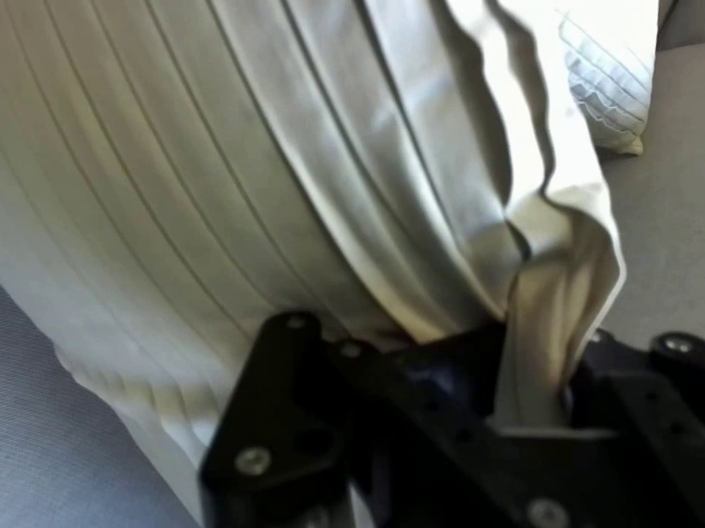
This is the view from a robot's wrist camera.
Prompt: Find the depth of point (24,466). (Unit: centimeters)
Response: About 32.1 cm.

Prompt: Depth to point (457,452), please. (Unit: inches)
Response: The camera is 3.2 in from point (457,452).

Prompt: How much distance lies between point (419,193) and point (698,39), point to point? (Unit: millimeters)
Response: It comes to 757 mm.

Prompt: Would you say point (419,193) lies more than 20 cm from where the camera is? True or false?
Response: false

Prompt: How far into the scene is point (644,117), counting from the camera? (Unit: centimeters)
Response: Close to 48.9 cm.

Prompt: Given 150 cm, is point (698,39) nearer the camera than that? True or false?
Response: true

